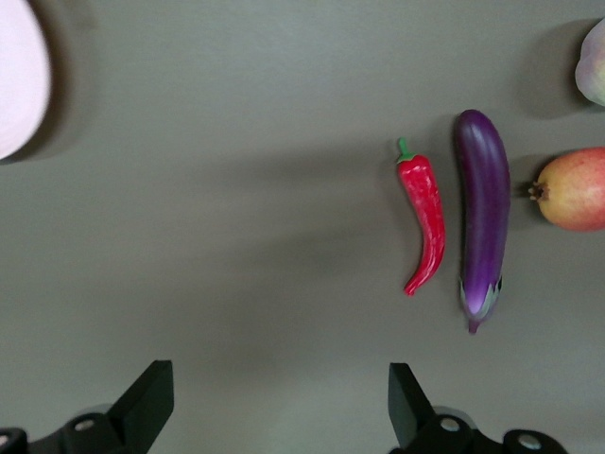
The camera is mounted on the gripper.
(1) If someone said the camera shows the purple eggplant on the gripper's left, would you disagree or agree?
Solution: Disagree.
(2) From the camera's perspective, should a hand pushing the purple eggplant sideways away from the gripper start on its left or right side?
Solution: Left.
